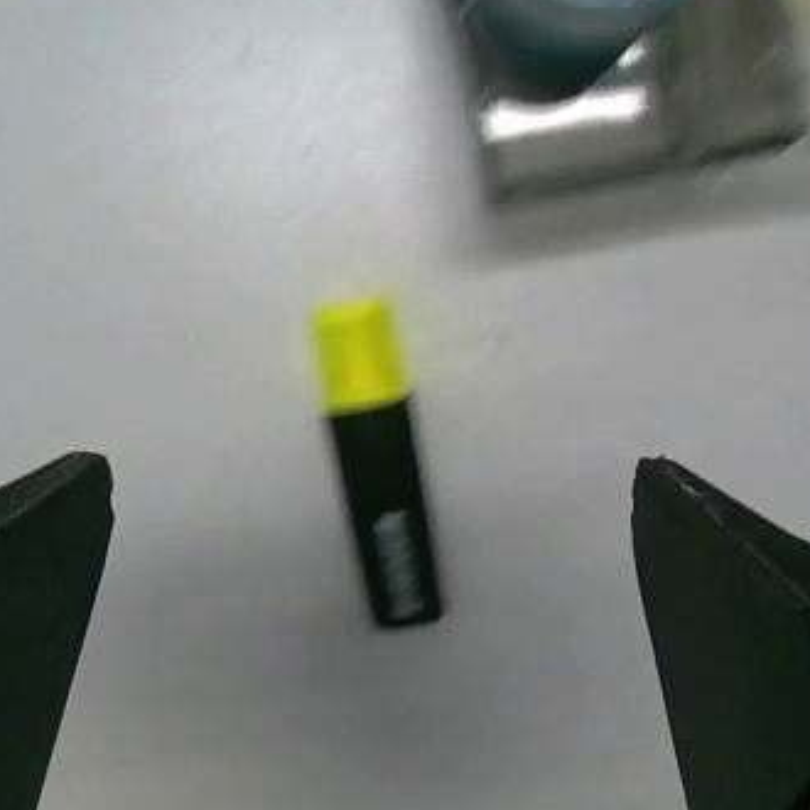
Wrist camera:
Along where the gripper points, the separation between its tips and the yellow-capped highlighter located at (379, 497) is 75 millimeters.
